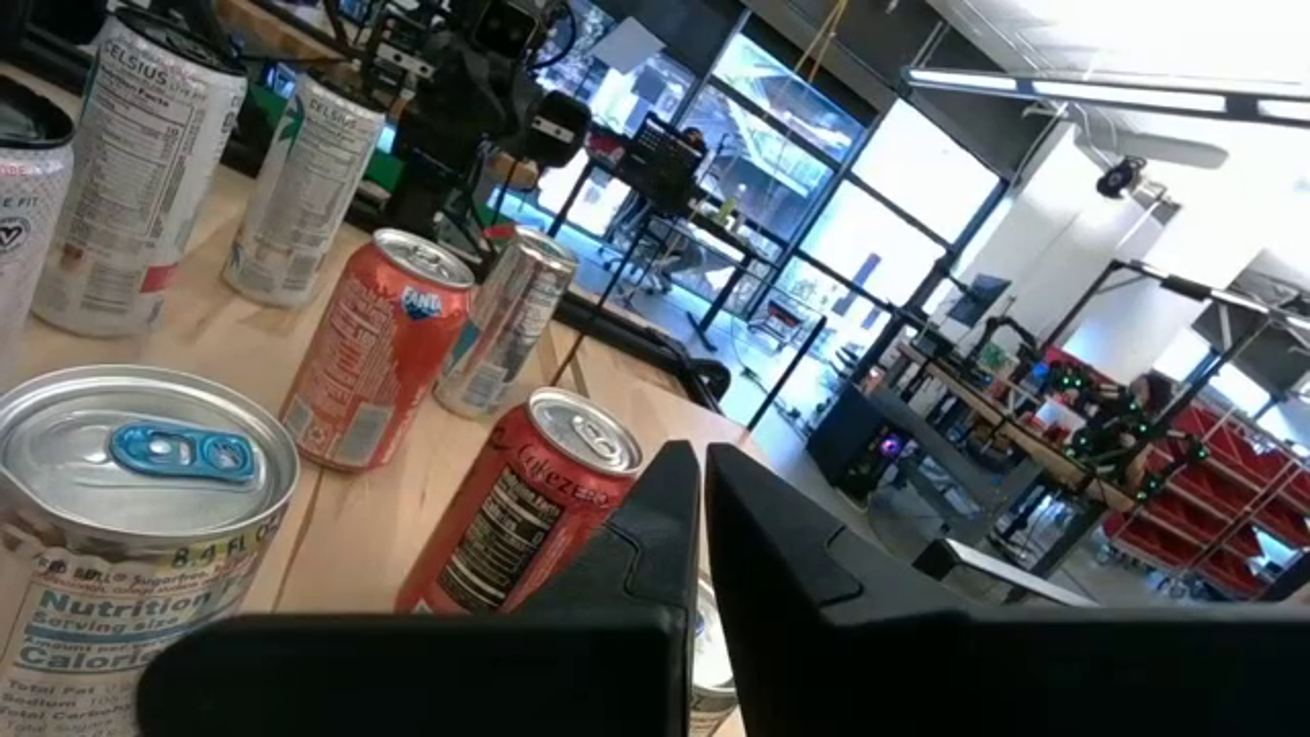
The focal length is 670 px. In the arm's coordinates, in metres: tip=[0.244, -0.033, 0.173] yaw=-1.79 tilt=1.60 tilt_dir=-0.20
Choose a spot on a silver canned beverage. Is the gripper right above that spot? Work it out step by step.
Silver canned beverage: at (148, 461)
Where the gripper would land: below the image
Offset right in the image ~ -0.103 m
Offset up in the image ~ 0.050 m
Image right, in the arm's axes = (cos(yaw), sin(yaw)) = (cos(-1.79), sin(-1.79)) = (-0.217, -0.976)
Image up, in the arm's axes = (-sin(yaw), cos(yaw)) = (0.976, -0.217)
Move = offset right * image right + offset up * image up = -0.103 * (-0.217, -0.976) + 0.050 * (0.976, -0.217) = (0.071, 0.090) m
New position = tip + move = (0.244, -0.033) + (0.071, 0.090) = (0.315, 0.057) m
Length of the move = sqrt(0.071**2 + 0.090**2) = 0.115 m
Lined up (within 0.02 m)? 0.115 >= 0.02, so no
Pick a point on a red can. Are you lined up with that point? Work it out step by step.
Red can: at (398, 308)
Where the gripper would land: below the image
Offset right in the image ~ -0.101 m
Offset up in the image ~ 0.214 m
Image right, in the arm's axes = (cos(yaw), sin(yaw)) = (cos(-1.79), sin(-1.79)) = (-0.217, -0.976)
Image up, in the arm's axes = (-sin(yaw), cos(yaw)) = (0.976, -0.217)
Move = offset right * image right + offset up * image up = -0.101 * (-0.217, -0.976) + 0.214 * (0.976, -0.217) = (0.231, 0.052) m
New position = tip + move = (0.244, -0.033) + (0.231, 0.052) = (0.475, 0.019) m
Length of the move = sqrt(0.231**2 + 0.052**2) = 0.237 m
Lined up (within 0.02 m)? 0.237 >= 0.02, so no
